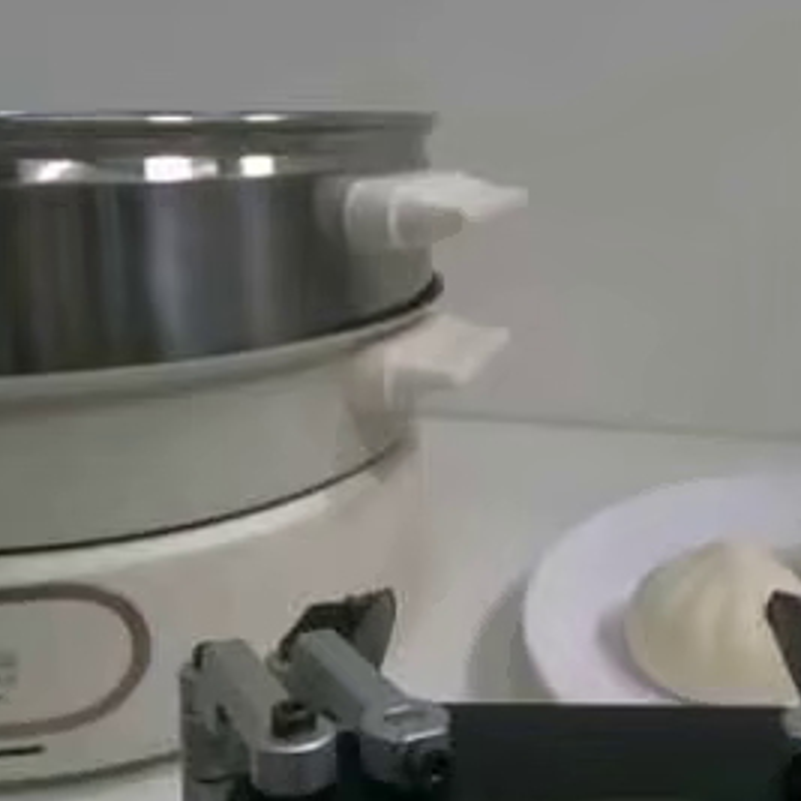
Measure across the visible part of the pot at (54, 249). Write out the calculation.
Real size ≈ 6.9 cm
Endpoints: (54, 371), (55, 116)
Apparent size = √((55 − 54)² + (371 − 116)²) = 255 px
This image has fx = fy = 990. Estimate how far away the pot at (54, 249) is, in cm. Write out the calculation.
Distance from the camera = focal length × real size / apparent size = 990 × 6.9 / 255 = 26.8 cm
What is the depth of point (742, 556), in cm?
37.3
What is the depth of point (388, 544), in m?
0.38
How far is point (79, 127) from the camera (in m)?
0.27
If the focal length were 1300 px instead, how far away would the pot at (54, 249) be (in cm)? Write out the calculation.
Distance from the camera = focal length × real size / apparent size = 1300 × 6.9 / 255 = 35.2 cm
